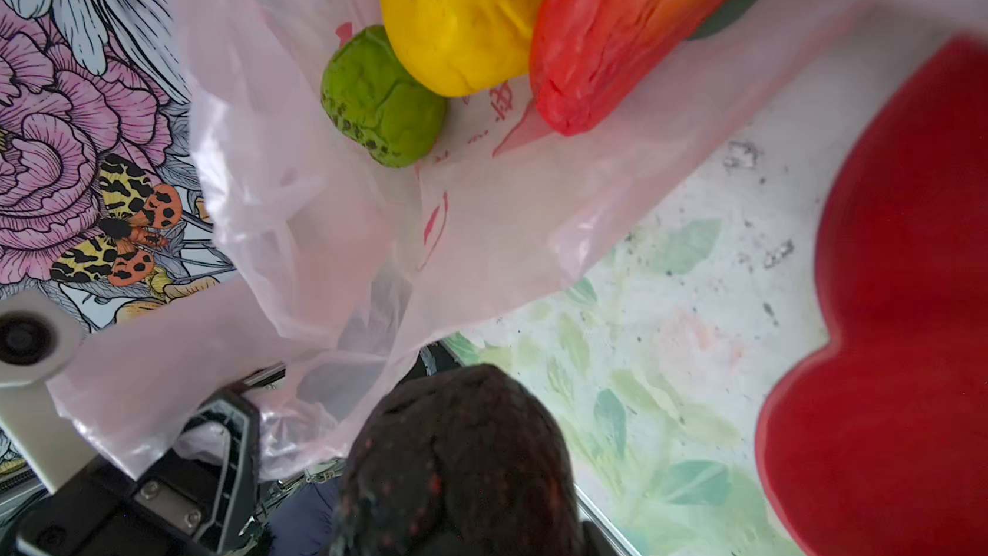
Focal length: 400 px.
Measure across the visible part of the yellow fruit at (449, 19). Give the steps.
Physical size ≈ 6.0 cm
Edge pixels: (383, 19), (536, 19)
Apparent size = 536 - 383 = 153 px
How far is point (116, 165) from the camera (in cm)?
42.3
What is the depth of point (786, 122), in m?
0.128
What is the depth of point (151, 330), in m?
0.155
